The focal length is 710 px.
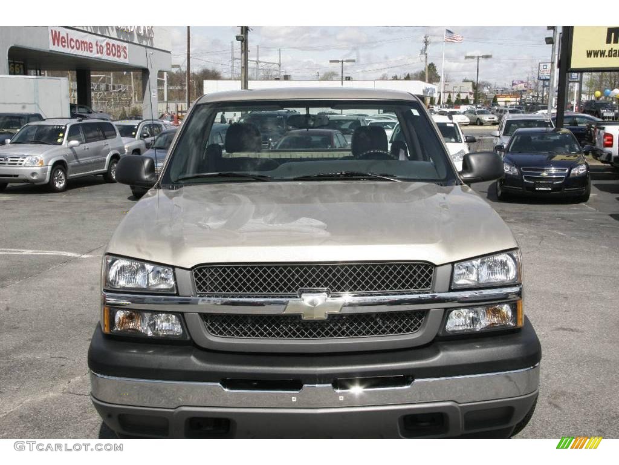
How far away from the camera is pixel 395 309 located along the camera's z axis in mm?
2982

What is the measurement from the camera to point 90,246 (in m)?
10.0

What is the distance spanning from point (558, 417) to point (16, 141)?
16808mm

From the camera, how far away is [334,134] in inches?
196

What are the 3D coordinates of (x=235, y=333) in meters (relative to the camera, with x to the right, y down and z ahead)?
(-0.31, 0.43, 3.01)

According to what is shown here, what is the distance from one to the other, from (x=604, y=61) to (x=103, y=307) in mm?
22404

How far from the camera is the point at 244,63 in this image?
112 ft

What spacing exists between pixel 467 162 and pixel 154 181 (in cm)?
205

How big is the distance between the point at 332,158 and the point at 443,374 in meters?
1.97

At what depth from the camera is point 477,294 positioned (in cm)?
306

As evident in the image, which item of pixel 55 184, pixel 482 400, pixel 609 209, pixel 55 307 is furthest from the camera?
pixel 55 184

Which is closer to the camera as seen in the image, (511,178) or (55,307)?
(55,307)

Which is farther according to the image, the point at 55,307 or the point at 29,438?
the point at 55,307

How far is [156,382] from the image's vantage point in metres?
2.93

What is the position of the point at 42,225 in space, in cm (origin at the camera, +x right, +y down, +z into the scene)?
(-453, -12, 1205)

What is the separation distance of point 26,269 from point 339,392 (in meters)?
6.59

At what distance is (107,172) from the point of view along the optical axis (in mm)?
19578

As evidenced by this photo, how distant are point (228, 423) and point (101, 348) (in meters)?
0.65

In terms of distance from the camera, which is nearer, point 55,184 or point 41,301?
point 41,301

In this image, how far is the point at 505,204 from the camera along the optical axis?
15195 millimetres

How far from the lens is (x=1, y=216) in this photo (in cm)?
1315

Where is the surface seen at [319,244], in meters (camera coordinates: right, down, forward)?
(0.04, 0.05, 2.99)

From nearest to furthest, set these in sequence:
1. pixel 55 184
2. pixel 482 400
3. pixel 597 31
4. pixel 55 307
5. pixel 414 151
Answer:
pixel 482 400 → pixel 414 151 → pixel 55 307 → pixel 55 184 → pixel 597 31
